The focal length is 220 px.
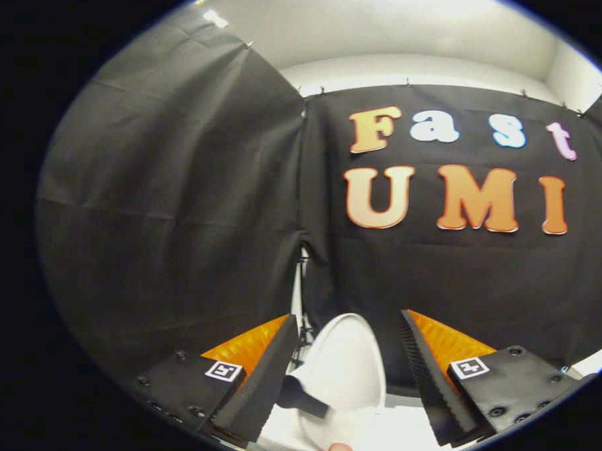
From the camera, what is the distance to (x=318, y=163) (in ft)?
3.629

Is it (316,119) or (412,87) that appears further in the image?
(316,119)

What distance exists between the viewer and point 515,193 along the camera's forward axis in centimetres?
53.9

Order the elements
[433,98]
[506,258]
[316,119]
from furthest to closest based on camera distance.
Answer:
[316,119], [433,98], [506,258]

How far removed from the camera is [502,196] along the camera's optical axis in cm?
57.8

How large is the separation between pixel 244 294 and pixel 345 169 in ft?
2.710

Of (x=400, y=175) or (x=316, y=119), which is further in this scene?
(x=316, y=119)

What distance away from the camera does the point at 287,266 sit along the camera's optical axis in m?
1.072

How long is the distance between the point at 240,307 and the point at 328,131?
1117mm

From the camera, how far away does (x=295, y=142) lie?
1117mm

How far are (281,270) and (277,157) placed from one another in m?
0.635

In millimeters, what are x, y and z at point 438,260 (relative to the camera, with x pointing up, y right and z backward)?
(-162, 542, -740)

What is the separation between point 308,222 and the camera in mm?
1120

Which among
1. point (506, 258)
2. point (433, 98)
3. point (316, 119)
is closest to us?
point (506, 258)

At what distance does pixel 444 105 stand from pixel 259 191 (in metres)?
1.011

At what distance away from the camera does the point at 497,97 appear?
55.5cm

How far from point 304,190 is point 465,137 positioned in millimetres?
854

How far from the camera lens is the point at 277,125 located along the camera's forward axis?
1018 mm

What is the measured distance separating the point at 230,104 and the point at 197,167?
36.1 centimetres

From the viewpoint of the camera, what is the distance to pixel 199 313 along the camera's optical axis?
27.90 inches

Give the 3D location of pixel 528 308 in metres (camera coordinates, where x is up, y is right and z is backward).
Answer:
(-0.405, 0.892, -0.446)

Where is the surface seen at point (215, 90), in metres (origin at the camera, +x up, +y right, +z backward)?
(0.645, -0.412, -0.707)
